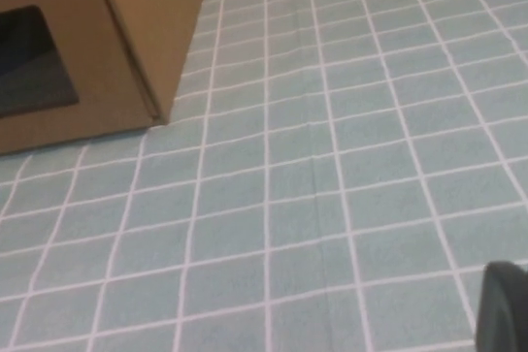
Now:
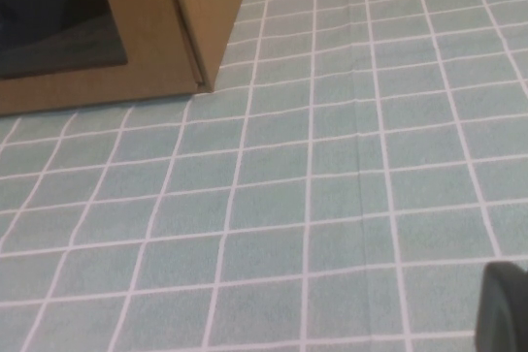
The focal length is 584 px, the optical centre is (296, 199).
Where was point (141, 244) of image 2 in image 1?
[101, 285]
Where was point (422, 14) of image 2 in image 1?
[370, 34]
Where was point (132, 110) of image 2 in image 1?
[87, 148]
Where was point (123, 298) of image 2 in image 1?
[86, 341]
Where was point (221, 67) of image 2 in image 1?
[176, 98]
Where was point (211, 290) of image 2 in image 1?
[174, 325]
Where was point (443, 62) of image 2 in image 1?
[392, 80]
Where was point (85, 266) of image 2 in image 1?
[46, 311]
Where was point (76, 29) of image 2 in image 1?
[24, 72]
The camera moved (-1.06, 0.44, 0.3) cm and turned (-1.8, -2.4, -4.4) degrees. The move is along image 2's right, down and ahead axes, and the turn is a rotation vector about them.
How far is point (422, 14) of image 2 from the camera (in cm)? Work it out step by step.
Match in image 1: (370, 34)
Lens distortion: small
Corrected for the turn = (370, 34) rotated by (1.8, 2.4, 4.4) degrees = (409, 20)
Parallax in x = 409 - 422 = -13 px
Pixels from centre = 409 - 296 = 113 px
Depth = (focal length * move right - pixels from centre * move ahead) / parallax = (584 * (-1.06) - 113 * 0.3) / (-13) = (-619.04 - 33.9) / (-13) = -652.94 / (-13) = 50.2 cm
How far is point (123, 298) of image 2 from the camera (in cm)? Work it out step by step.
Match in image 1: (86, 341)
Lens distortion: small
Corrected for the turn = (86, 341) rotated by (1.8, 2.4, 4.4) degrees = (105, 305)
Parallax in x = 105 - 123 = -18 px
Pixels from centre = 105 - 296 = -191 px
Depth = (focal length * move right - pixels from centre * move ahead) / parallax = (584 * (-1.06) - (-191) * 0.3) / (-18) = (-619.04 - (-57.3)) / (-18) = -561.74 / (-18) = 31.2 cm
